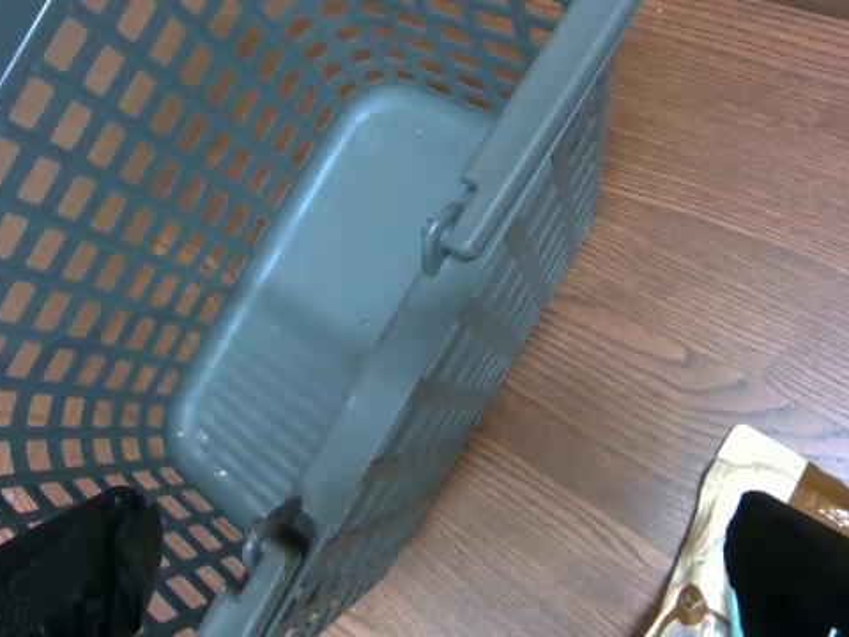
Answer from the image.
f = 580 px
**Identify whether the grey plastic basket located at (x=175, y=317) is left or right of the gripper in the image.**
Going by the photo, left.

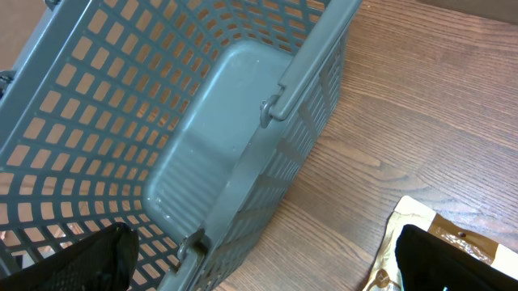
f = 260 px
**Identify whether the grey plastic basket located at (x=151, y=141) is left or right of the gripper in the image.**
Going by the photo, left.

